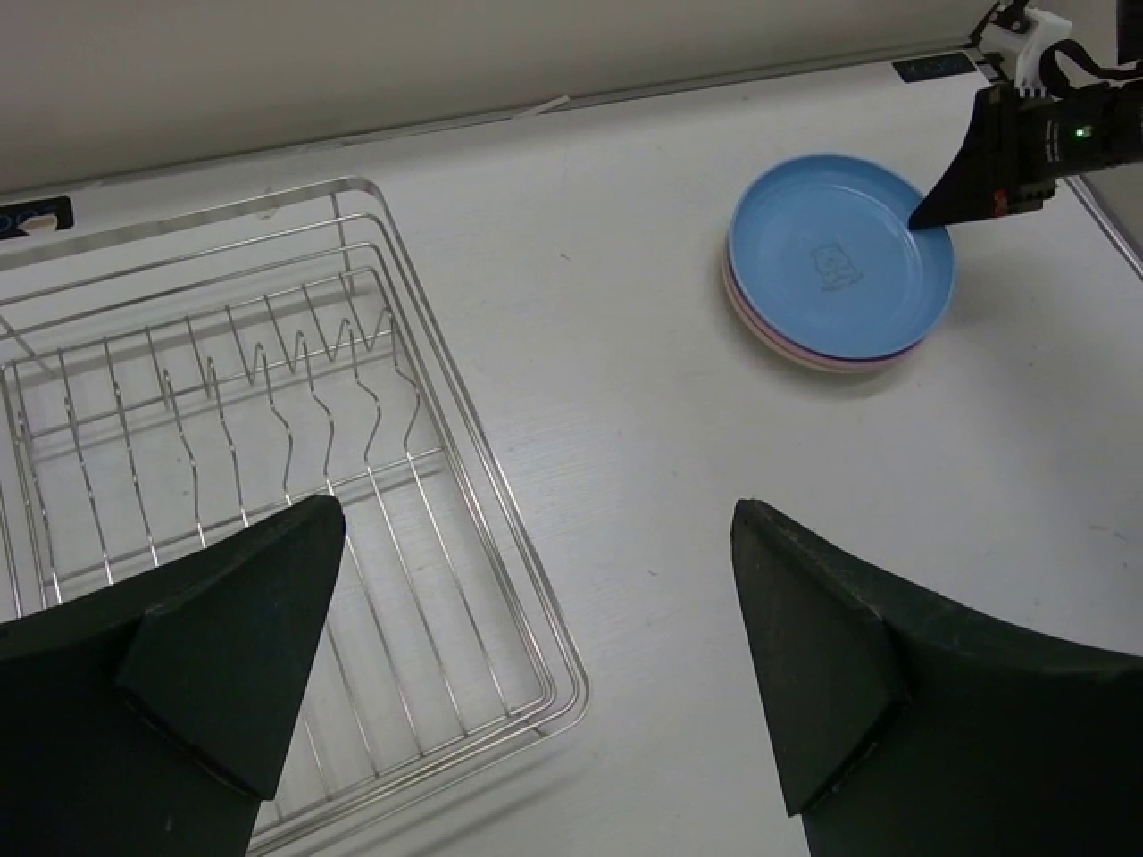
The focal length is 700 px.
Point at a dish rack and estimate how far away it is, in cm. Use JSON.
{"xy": [224, 365], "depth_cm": 55.1}
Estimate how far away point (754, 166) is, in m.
0.714
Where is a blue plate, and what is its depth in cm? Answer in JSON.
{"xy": [831, 266], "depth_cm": 64.4}
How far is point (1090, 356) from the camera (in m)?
0.680
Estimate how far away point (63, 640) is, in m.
0.073
